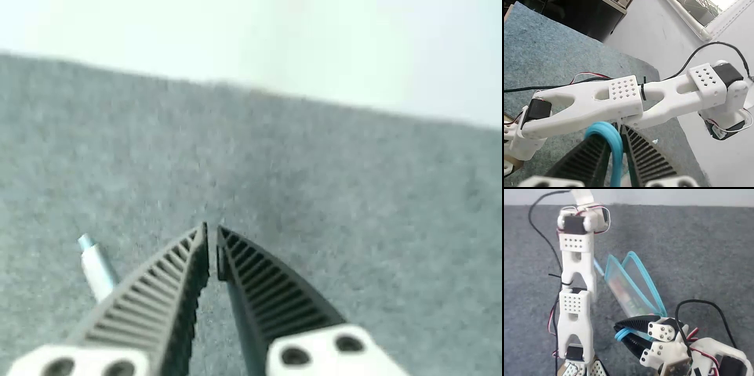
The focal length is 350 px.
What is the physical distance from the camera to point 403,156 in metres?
0.331

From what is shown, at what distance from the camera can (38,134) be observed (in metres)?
0.285

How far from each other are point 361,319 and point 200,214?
153 mm

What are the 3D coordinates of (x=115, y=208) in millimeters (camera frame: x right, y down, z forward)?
(-104, 12, 278)

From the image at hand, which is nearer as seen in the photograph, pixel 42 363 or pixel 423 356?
pixel 42 363

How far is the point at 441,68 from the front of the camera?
0.343 meters

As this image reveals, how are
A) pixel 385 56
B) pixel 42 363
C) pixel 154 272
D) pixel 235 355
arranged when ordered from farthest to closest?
pixel 385 56 → pixel 235 355 → pixel 154 272 → pixel 42 363

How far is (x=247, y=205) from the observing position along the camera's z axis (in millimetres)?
295

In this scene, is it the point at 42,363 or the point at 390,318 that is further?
the point at 390,318

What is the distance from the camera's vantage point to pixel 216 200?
0.958 feet

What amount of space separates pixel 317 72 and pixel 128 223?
224 mm

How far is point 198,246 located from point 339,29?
27.7 cm

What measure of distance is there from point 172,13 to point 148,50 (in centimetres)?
4.1

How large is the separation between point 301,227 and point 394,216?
3.33 inches

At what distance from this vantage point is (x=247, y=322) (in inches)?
3.45

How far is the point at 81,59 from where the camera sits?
12.18 inches

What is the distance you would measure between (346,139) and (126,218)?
0.673 feet

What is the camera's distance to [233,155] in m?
0.306

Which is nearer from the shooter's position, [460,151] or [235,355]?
[235,355]

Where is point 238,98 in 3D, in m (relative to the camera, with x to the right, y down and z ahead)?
(-0.008, -0.085, 0.322)

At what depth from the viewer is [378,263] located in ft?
0.977

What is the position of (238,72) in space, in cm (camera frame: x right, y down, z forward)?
(-0.9, -11.3, 33.0)

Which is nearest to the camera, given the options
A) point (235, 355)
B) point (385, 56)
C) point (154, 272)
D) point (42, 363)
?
point (42, 363)
